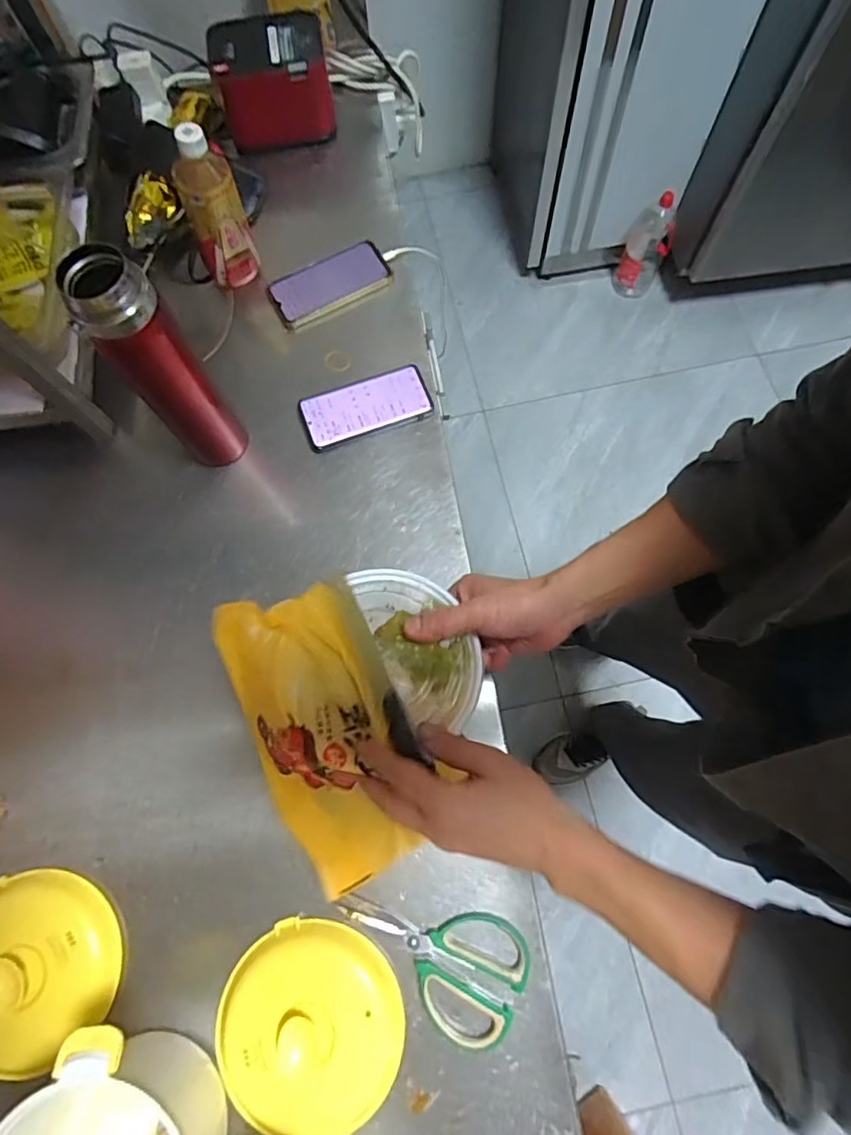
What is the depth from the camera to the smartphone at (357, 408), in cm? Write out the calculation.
Opposite edges: (304, 428), (426, 387)
Real span across the view ≈ 16.1 cm
Span in the image = √((426 − 304)² + (428 − 387)²) = 129 px
Focal length ≈ 560 px
Distance = focal length × real span / span in the image = 560 × 16.1 / 129 = 69.9 cm
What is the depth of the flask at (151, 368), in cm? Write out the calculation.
Opposite edges: (72, 250), (233, 463)
Real span across the view ≈ 27.4 cm
Span in the image = √((233 − 72)² + (463 − 250)²) = 267 px
Distance = focal length × real span / span in the image = 560 × 27.4 / 267 = 57.5 cm
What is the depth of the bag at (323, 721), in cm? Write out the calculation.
Opposite edges: (235, 601), (346, 895)
Real span across the view ≈ 26.8 cm
Span in the image = √((346 − 235)² + (895 − 601)²) = 314 px
Distance = focal length × real span / span in the image = 560 × 26.8 / 314 = 47.8 cm
